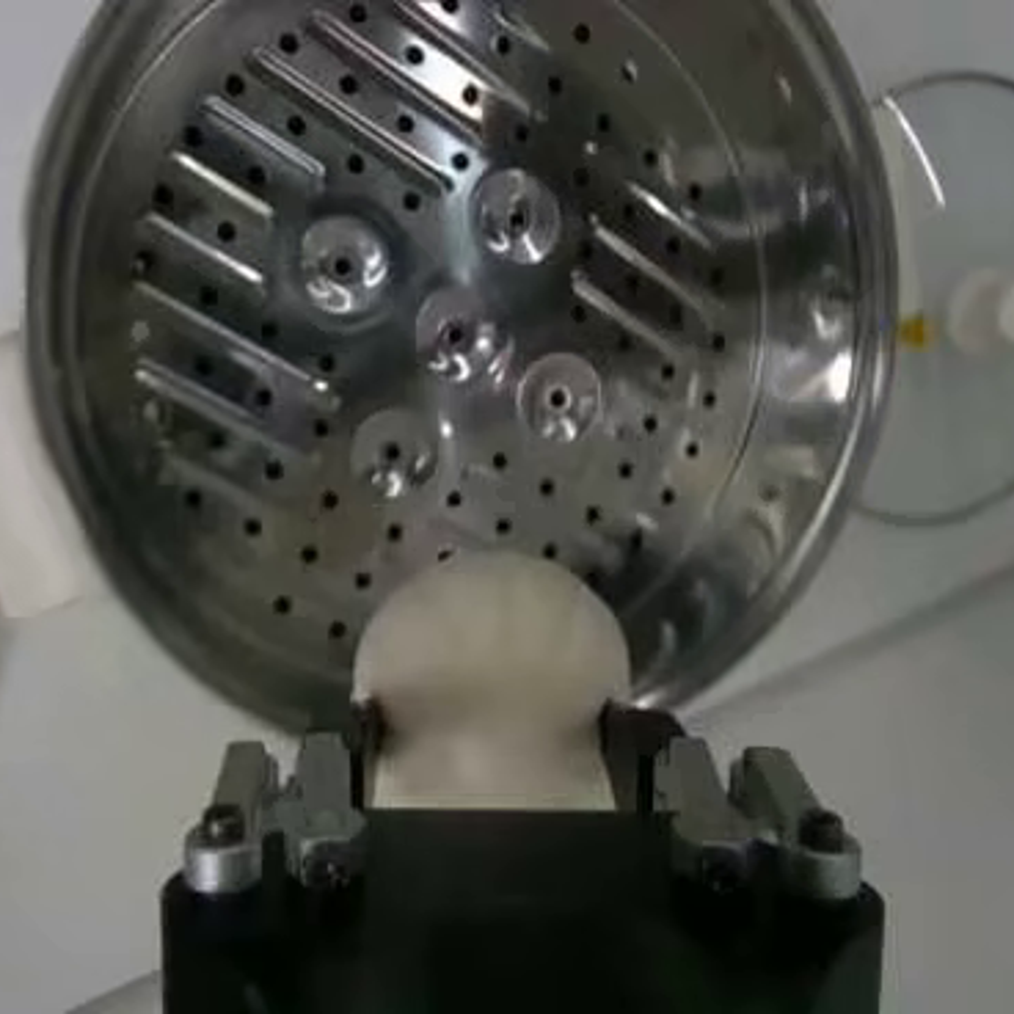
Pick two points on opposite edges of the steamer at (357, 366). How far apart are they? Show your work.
Real size: about 30.0 cm
Edge pixels: (31, 366), (891, 366)
Size in the image = 891 - 31 = 860 px
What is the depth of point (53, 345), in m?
0.263
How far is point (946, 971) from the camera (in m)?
0.395
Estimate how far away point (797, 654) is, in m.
0.635
